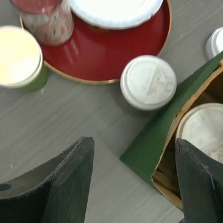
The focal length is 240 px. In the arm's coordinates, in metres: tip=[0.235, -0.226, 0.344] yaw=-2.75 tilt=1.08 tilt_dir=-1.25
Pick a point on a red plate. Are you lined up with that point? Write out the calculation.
Red plate: at (108, 56)
Spot straight below the gripper: (114, 154)
Gap right in the picture ≈ -0.016 m
Gap up in the picture ≈ 0.198 m
Picture right, in the arm's axes = (cos(yaw), sin(yaw)) = (cos(-2.75), sin(-2.75)) = (-0.924, -0.382)
Picture up, in the arm's axes = (-sin(yaw), cos(yaw)) = (0.382, -0.924)
Move = gap right · picture right + gap up · picture up = -0.016 · (-0.924, -0.382) + 0.198 · (0.382, -0.924) = (0.090, -0.177) m
New position = tip + move = (0.235, -0.226) + (0.090, -0.177) = (0.325, -0.403) m
Distance to move = √(0.090² + (-0.177)²) = 0.199 m
Lined up (within 0.02 m)? 0.199 ≥ 0.02, so no
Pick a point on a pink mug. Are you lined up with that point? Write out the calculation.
Pink mug: at (42, 1)
Spot straight below the gripper: (114, 154)
Gap right in the picture ≈ -0.122 m
Gap up in the picture ≈ 0.230 m
Picture right, in the arm's axes = (cos(yaw), sin(yaw)) = (cos(-2.75), sin(-2.75)) = (-0.924, -0.382)
Picture up, in the arm's axes = (-sin(yaw), cos(yaw)) = (0.382, -0.924)
Move = gap right · picture right + gap up · picture up = -0.122 · (-0.924, -0.382) + 0.230 · (0.382, -0.924) = (0.201, -0.166) m
New position = tip + move = (0.235, -0.226) + (0.201, -0.166) = (0.436, -0.392) m
Distance to move = √(0.201² + (-0.166)²) = 0.261 m
Lined up (within 0.02 m)? 0.261 ≥ 0.02, so no
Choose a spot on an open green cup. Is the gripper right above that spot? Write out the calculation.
Open green cup: at (9, 56)
Spot straight below the gripper: (114, 154)
Gap right in the picture ≈ -0.161 m
Gap up in the picture ≈ 0.137 m
Picture right, in the arm's axes = (cos(yaw), sin(yaw)) = (cos(-2.75), sin(-2.75)) = (-0.924, -0.382)
Picture up, in the arm's axes = (-sin(yaw), cos(yaw)) = (0.382, -0.924)
Move = gap right · picture right + gap up · picture up = -0.161 · (-0.924, -0.382) + 0.137 · (0.382, -0.924) = (0.201, -0.065) m
New position = tip + move = (0.235, -0.226) + (0.201, -0.065) = (0.436, -0.291) m
Distance to move = √(0.201² + (-0.065)²) = 0.211 m
Lined up (within 0.02 m)? 0.211 ≥ 0.02, so no
